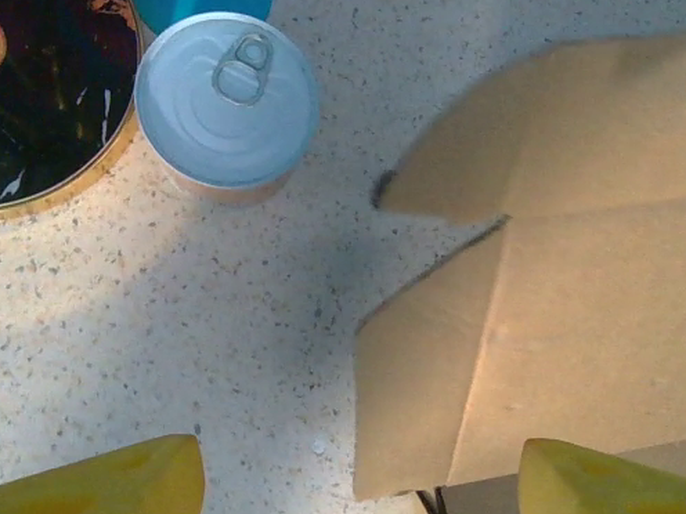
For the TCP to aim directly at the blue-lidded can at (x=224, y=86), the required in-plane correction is 6 centimeters left and 4 centimeters up.
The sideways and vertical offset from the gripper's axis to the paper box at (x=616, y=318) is 9 centimeters right and 3 centimeters down.
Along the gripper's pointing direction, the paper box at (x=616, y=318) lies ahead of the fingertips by 10 centimeters.
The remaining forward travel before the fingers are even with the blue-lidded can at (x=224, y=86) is 17 centimeters.
